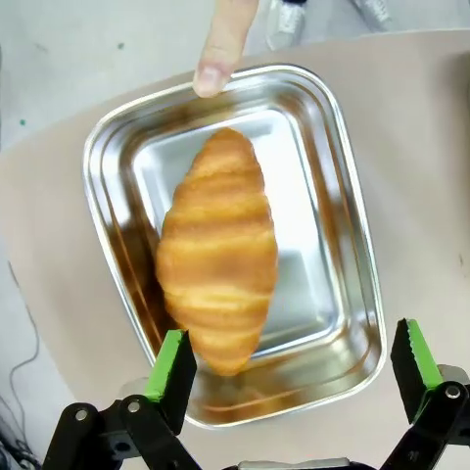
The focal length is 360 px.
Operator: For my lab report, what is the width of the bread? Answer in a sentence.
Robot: The breadth of the bread is about 6.5 cm.
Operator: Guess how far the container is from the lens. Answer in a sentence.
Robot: The container is at a depth of 19.0 cm.
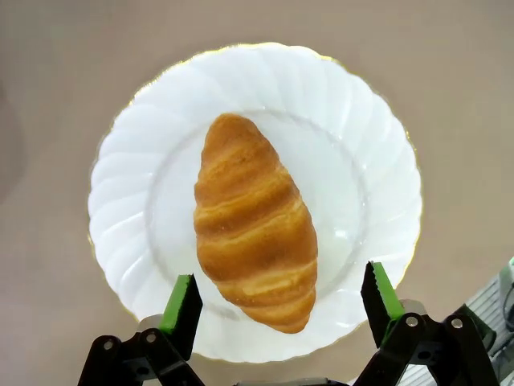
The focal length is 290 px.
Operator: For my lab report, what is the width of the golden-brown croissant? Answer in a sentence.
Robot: The breadth of the golden-brown croissant is about 6.6 cm.
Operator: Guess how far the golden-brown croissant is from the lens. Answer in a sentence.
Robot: The golden-brown croissant is at a depth of 14.5 cm.
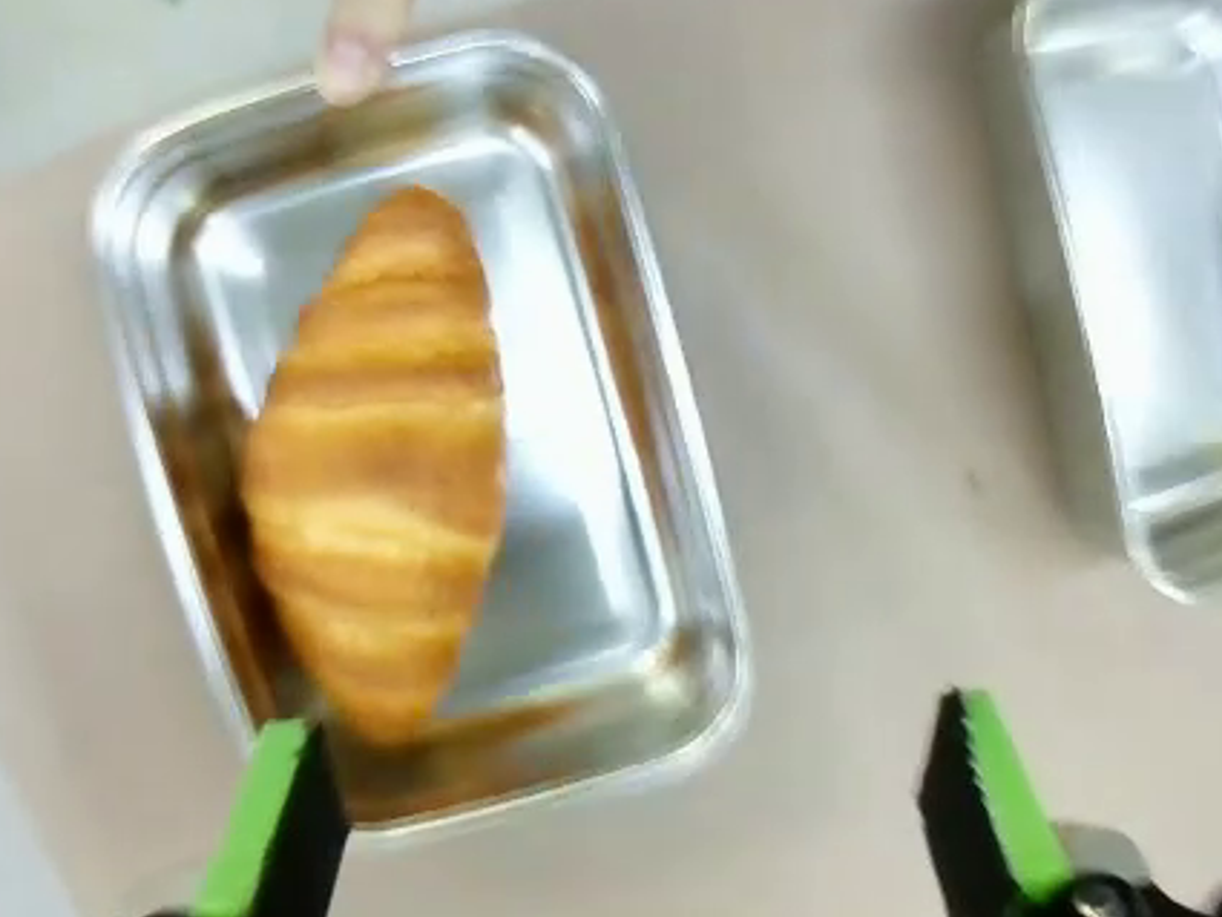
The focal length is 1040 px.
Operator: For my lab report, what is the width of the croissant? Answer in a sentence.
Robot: The breadth of the croissant is about 6.7 cm.
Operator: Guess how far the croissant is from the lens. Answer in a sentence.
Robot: The croissant is at a depth of 24.6 cm.
